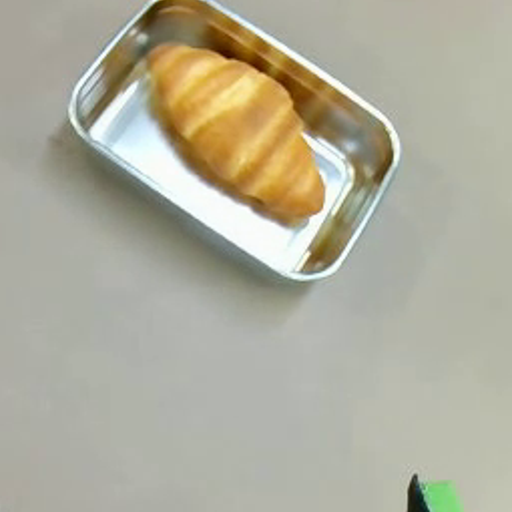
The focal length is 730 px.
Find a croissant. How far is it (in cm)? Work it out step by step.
Pixel: (235, 129)
Edges: (147, 76), (319, 176)
Size in pixels = √((319 - 147)² + (176 - 76)²) = 199 px
Real size ≈ 12.7 cm
Distance from the camera = focal length × real size / size in pixels = 730 × 12.7 / 199 = 46.6 cm
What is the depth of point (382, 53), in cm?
51.5
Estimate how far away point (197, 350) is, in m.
0.447
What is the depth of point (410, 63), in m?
0.518
